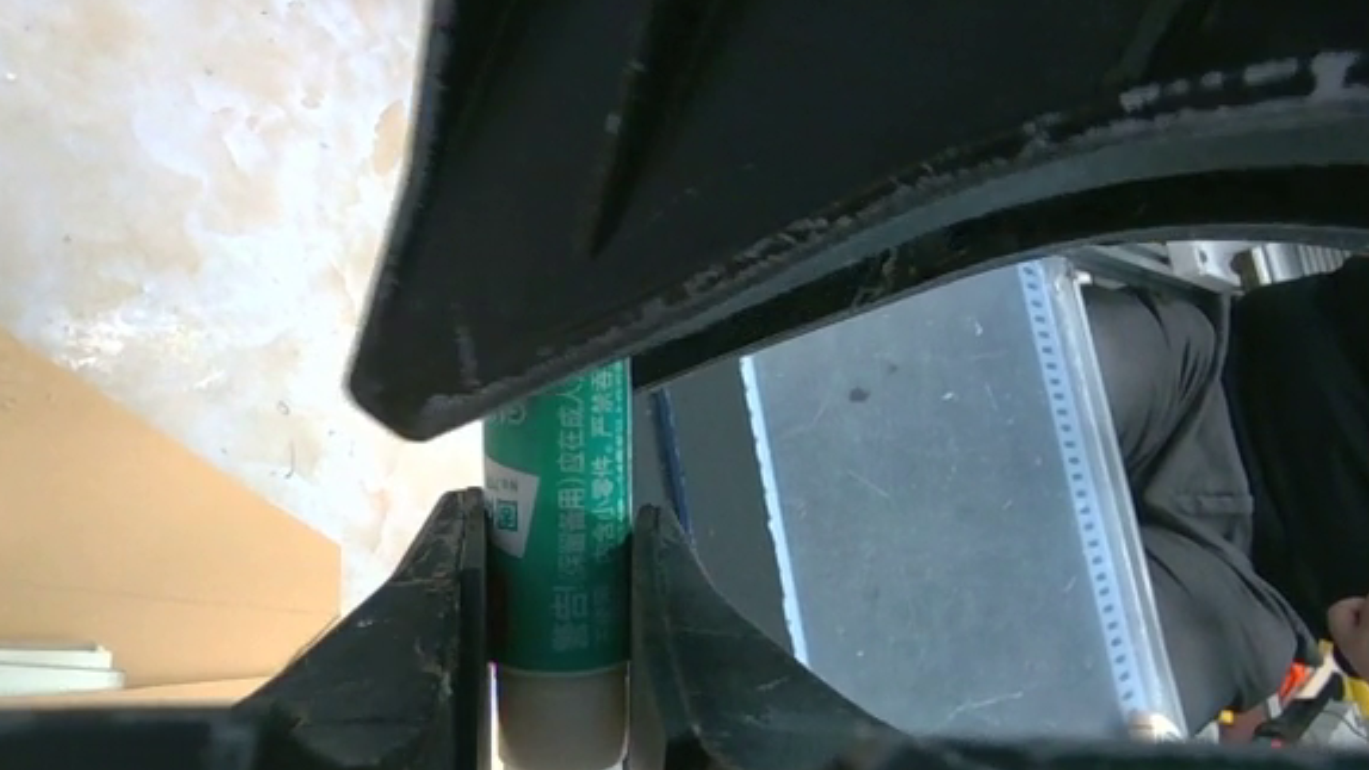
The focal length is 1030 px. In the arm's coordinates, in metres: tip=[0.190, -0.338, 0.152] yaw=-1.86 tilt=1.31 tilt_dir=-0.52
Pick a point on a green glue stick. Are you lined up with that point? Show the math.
Green glue stick: at (564, 499)
Spot straight below the gripper: (175, 622)
Error right in the image ~ -0.016 m (measured parallel to the ground, though from here the point appears right of the landing spot)
Error up in the image ~ -0.003 m
Image right, in the arm's axes = (cos(yaw), sin(yaw)) = (cos(-1.86), sin(-1.86)) = (-0.285, -0.958)
Image up, in the arm's axes = (-sin(yaw), cos(yaw)) = (0.958, -0.285)
Move = error right * image right + error up * image up = -0.016 * (-0.285, -0.958) + (-0.003) * (0.958, -0.285) = (0.002, 0.016) m
Target = tip + move = (0.190, -0.338) + (0.002, 0.016) = (0.192, -0.322) m
Distance to move = sqrt(0.002**2 + 0.016**2) = 0.016 m
Lined up (within 0.02 m)? 0.016 < 0.02, so yes
